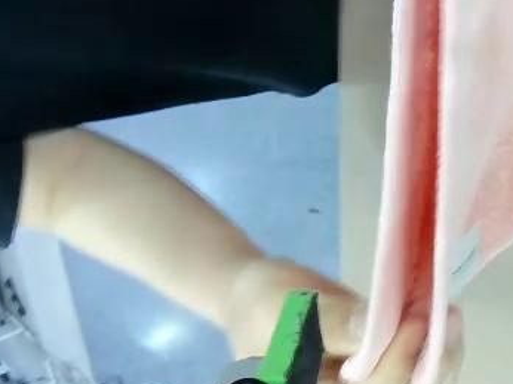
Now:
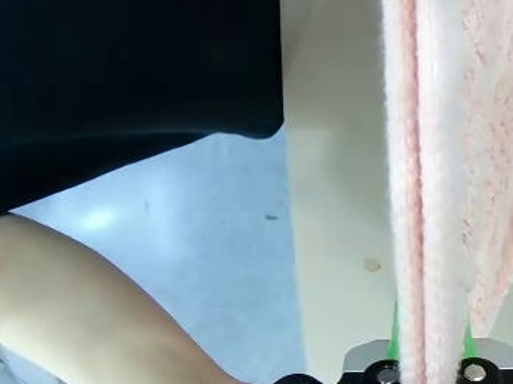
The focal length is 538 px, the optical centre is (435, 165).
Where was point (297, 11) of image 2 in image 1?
[357, 4]
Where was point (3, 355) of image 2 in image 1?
[36, 329]
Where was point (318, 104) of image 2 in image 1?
[371, 89]
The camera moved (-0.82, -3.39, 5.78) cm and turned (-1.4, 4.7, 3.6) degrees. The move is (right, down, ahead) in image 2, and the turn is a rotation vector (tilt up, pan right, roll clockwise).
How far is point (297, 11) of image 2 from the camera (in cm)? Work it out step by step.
In image 1: (357, 4)
Lens distortion: too large to triangulate
Depth ≈ 54.3 cm
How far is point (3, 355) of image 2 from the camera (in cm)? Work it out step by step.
In image 1: (36, 329)
Lens distortion: too large to triangulate
Depth ≈ 290.1 cm
